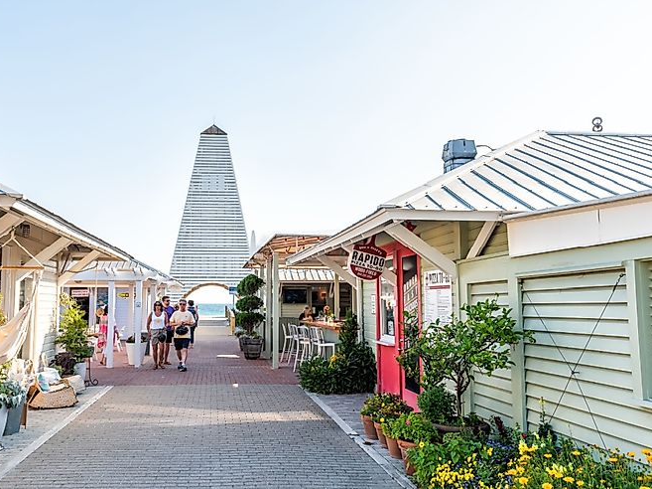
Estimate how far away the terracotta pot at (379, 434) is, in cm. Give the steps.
Edges: (376, 422), (386, 449)
Physical size ≈ 31.0 cm
Apparent size = √((386 − 376)² + (449 − 422)²) = 29 px
Focal length ≈ 550 px
Depth = focal length × physical size / apparent size = 550 × 31.0 / 29 = 587.9 cm
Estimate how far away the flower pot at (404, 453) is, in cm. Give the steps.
Edges: (400, 439), (410, 475)
Physical size ≈ 34.0 cm
Apparent size = √((410 − 400)² + (475 − 439)²) = 37 px
Depth = focal length × physical size / apparent size = 550 × 34.0 / 37 = 505.4 cm
